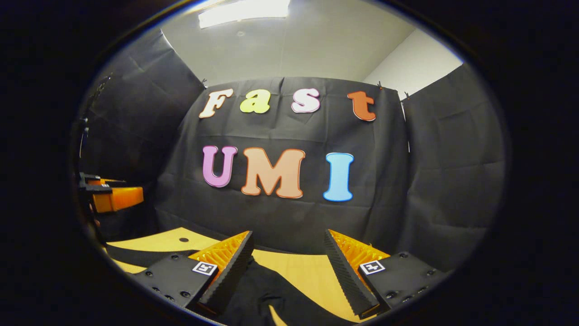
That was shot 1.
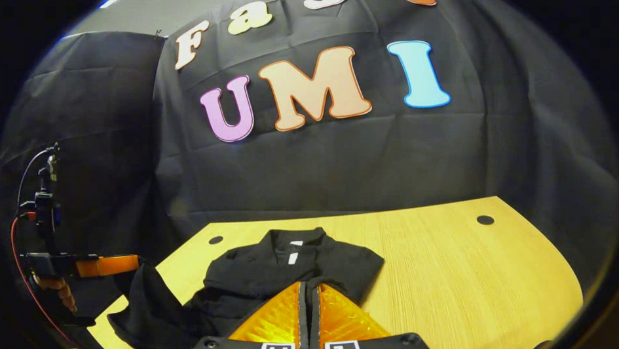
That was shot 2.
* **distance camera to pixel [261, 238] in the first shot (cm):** 81.6
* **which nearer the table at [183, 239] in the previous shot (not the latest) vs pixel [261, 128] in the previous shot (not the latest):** table at [183, 239] in the previous shot (not the latest)
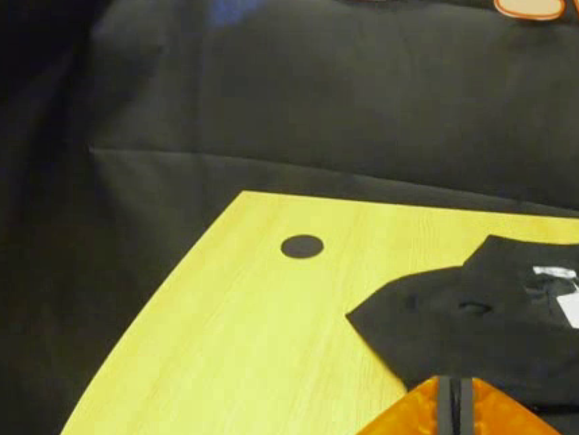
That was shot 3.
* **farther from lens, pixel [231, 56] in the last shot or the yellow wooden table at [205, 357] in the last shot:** pixel [231, 56] in the last shot
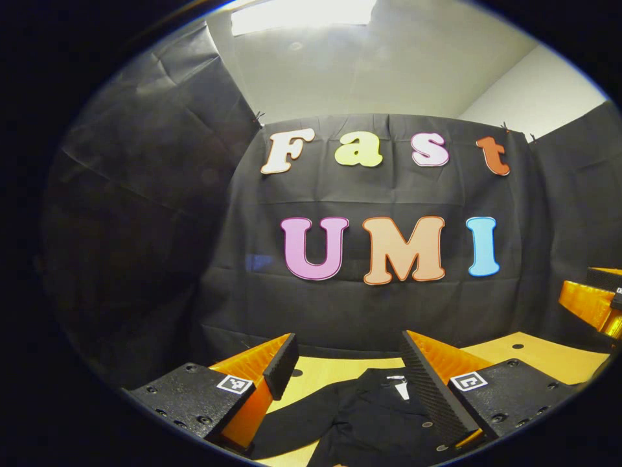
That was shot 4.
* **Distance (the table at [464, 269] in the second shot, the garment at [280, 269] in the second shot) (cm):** 40.9
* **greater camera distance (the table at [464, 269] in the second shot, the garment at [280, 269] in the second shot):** garment
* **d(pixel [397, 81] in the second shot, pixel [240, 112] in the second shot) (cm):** 63.5
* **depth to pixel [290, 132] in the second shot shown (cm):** 82.3
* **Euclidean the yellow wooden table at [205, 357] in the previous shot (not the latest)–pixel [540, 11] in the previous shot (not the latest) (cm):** 67.8
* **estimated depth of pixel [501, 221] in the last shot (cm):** 61.3
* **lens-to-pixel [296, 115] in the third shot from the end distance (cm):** 80.0
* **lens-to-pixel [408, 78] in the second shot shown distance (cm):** 62.9
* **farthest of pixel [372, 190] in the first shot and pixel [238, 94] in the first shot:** pixel [238, 94] in the first shot
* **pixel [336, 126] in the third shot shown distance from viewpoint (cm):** 72.8
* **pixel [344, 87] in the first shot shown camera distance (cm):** 90.6
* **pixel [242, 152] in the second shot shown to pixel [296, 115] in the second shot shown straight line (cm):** 30.0
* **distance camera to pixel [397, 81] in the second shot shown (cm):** 64.5
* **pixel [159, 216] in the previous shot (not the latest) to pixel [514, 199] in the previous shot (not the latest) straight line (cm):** 74.3
